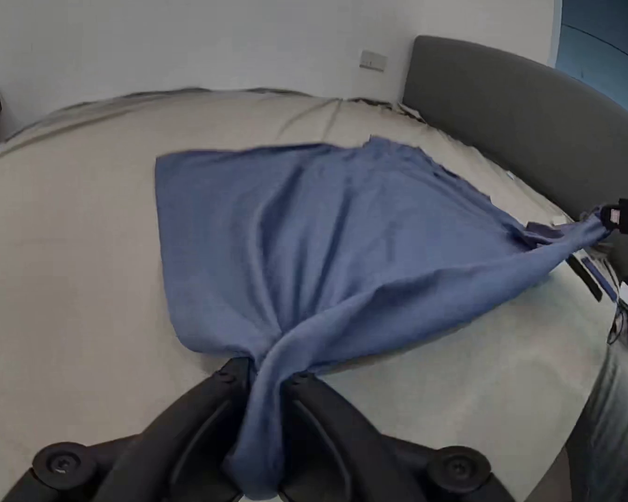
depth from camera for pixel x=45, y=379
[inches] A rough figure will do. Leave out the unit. 5
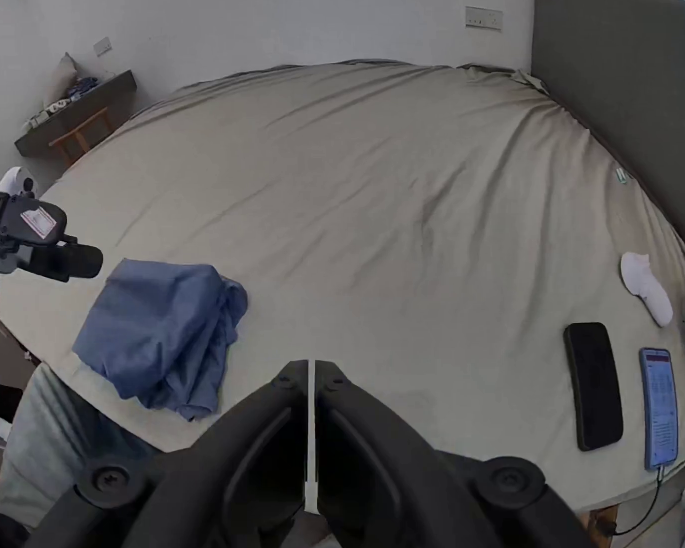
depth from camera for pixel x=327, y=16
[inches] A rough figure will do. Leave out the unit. 36
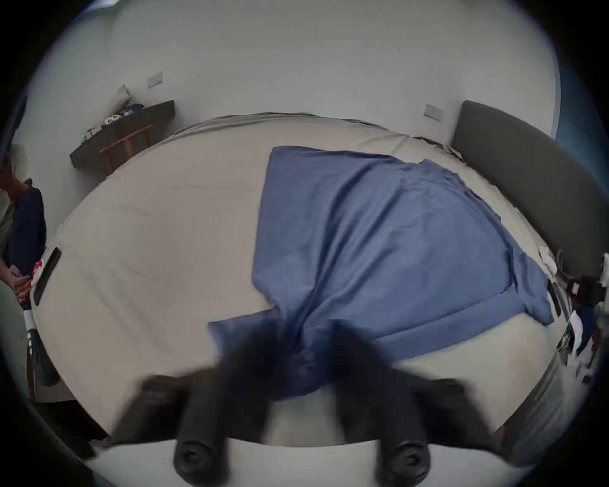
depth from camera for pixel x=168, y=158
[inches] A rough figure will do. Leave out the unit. 17
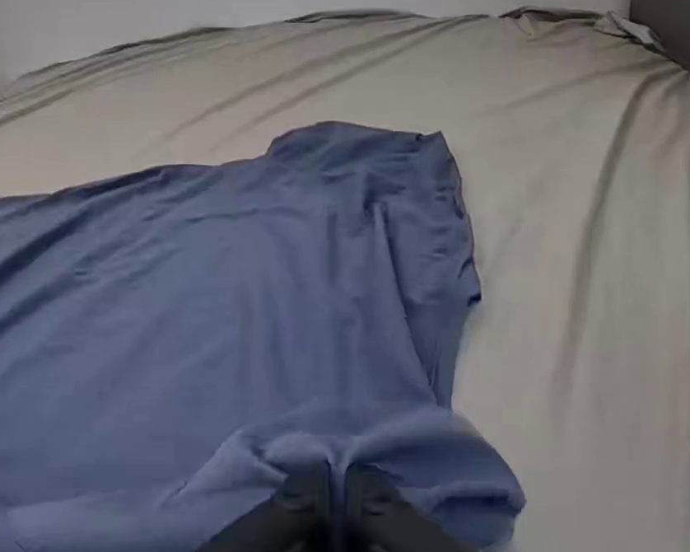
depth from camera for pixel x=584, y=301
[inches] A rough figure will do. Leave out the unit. 13
